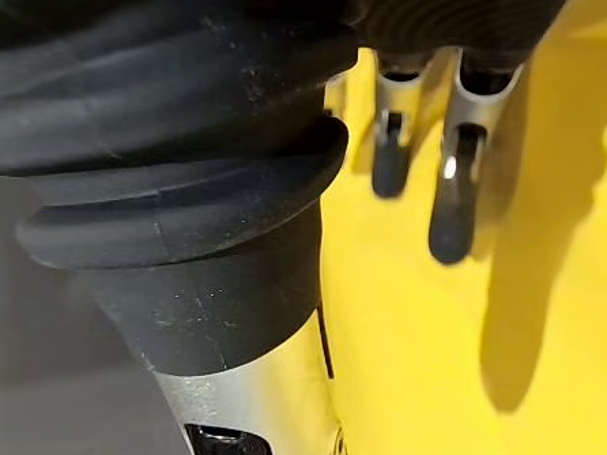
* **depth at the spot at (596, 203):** 13.4 centimeters.
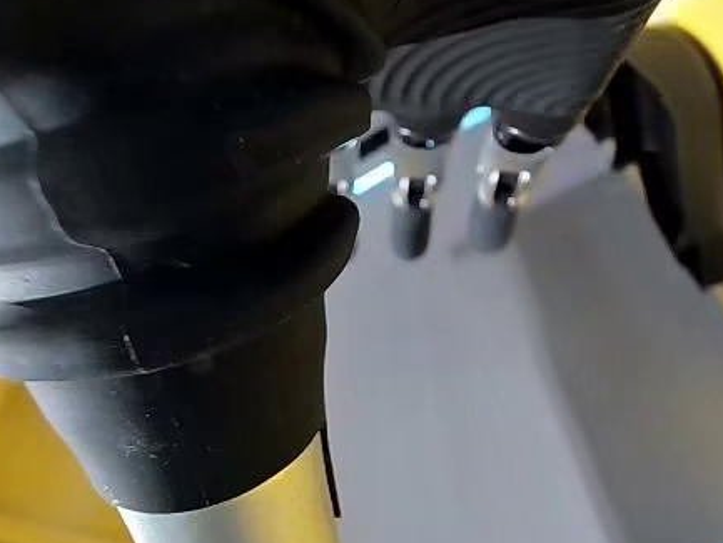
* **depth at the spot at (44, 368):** 6.2 centimeters.
